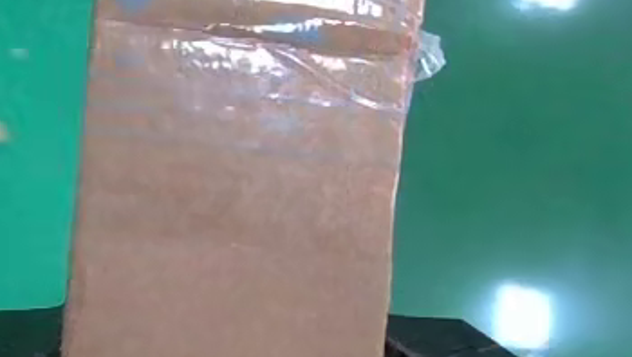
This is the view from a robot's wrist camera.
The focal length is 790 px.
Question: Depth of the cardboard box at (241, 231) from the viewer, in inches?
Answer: 4.8

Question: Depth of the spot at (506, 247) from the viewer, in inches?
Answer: 24.8

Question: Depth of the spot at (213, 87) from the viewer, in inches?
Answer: 4.8

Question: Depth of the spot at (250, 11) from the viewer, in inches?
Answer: 4.9

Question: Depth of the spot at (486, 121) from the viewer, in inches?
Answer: 25.5

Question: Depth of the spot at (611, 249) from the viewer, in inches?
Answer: 26.3

